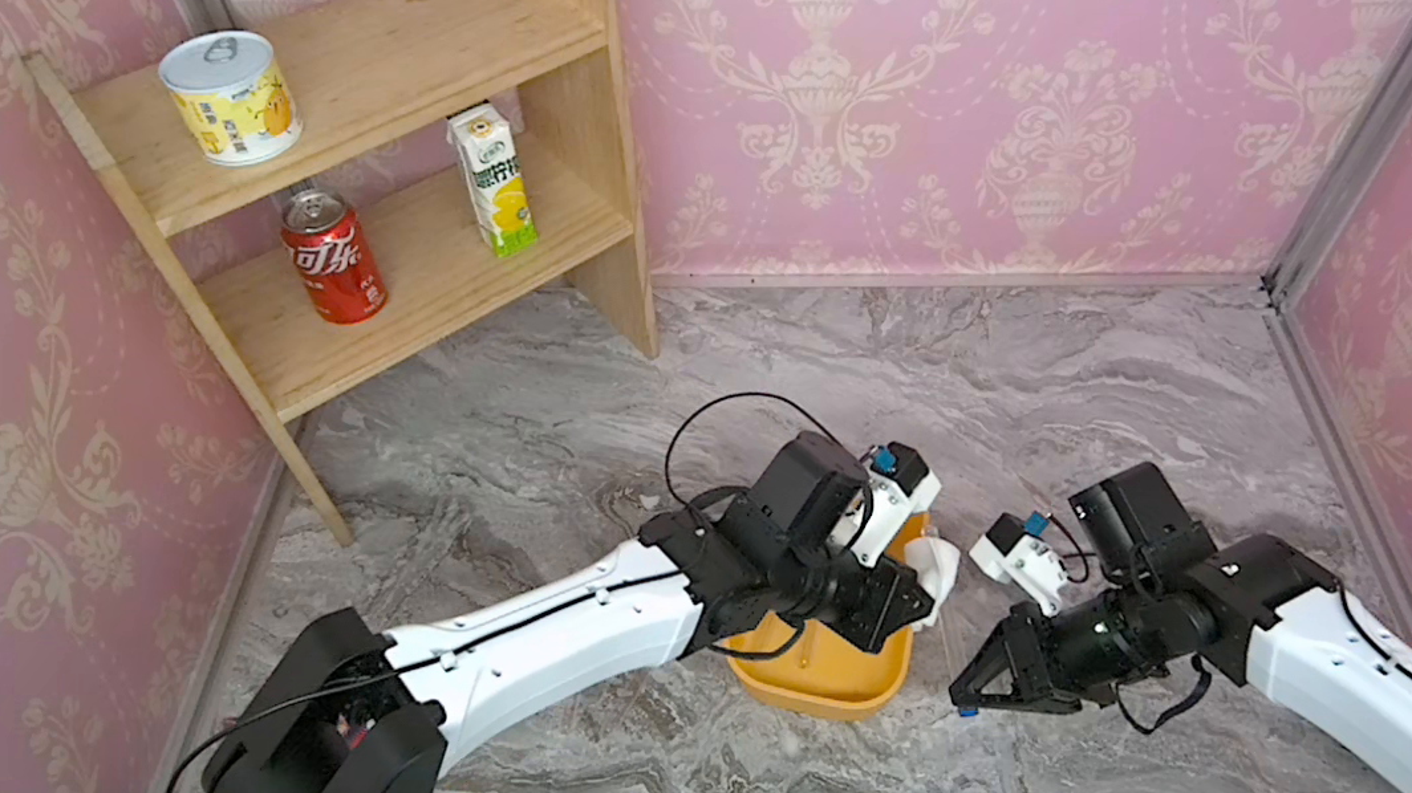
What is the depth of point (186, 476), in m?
0.95
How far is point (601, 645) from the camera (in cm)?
53.4
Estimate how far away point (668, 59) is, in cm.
103.0
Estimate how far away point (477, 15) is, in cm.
84.1
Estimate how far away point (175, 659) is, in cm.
94.3
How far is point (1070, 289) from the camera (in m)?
1.22
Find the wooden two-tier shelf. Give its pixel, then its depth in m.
(182, 125), 0.696 m
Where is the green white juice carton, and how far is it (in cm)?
(483, 141), 86.5 cm
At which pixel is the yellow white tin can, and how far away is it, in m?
(234, 93), 0.673 m
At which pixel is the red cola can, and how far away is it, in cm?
(343, 272), 84.7 cm
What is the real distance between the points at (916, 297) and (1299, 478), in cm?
46.5
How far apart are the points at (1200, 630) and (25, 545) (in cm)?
83.8
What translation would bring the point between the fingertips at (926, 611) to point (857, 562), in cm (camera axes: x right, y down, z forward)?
-6.3, -5.4, -7.5
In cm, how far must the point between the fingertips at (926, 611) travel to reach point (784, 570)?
18.2
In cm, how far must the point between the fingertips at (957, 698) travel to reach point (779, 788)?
19.5
